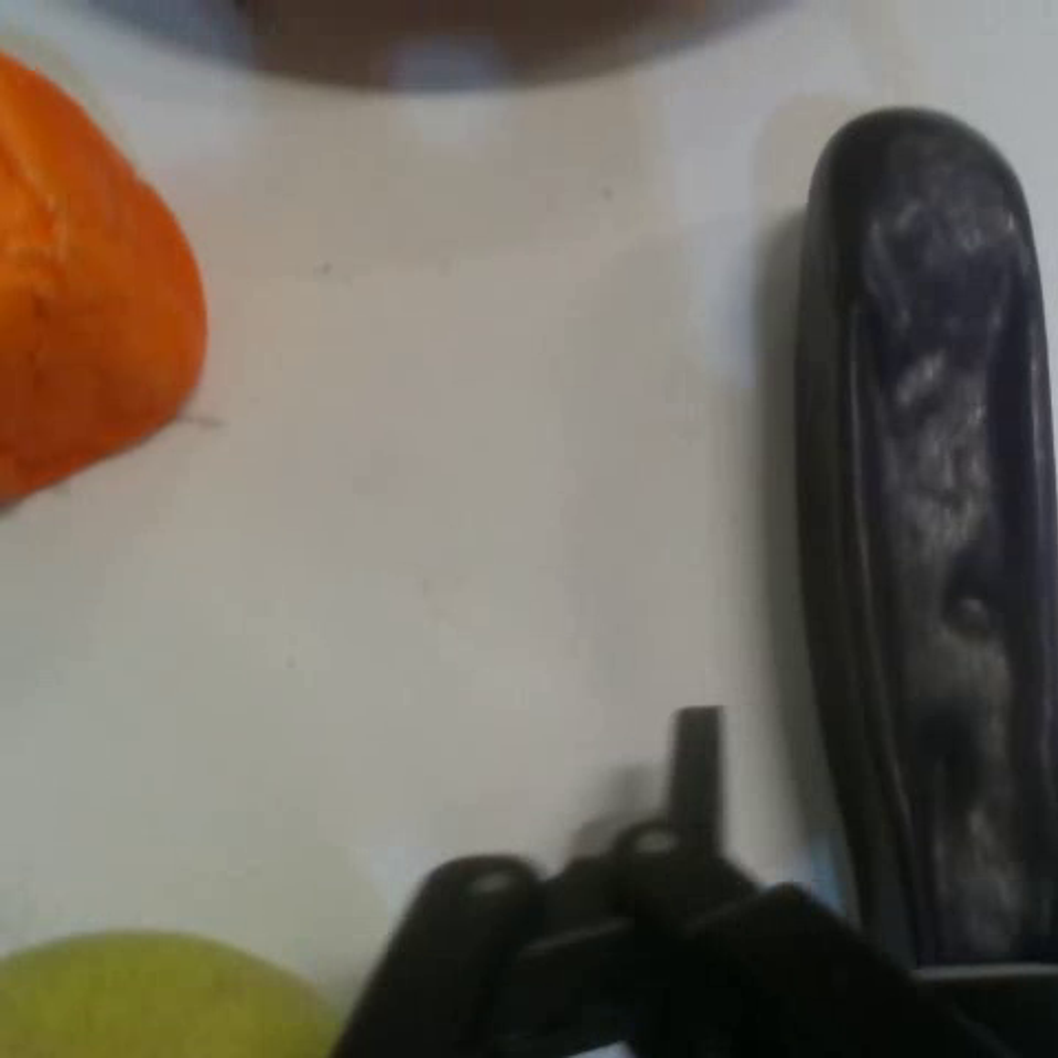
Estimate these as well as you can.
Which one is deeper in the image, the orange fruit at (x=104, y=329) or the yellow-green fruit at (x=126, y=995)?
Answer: the orange fruit
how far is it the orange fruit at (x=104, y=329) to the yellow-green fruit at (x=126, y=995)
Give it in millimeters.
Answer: 92 millimeters
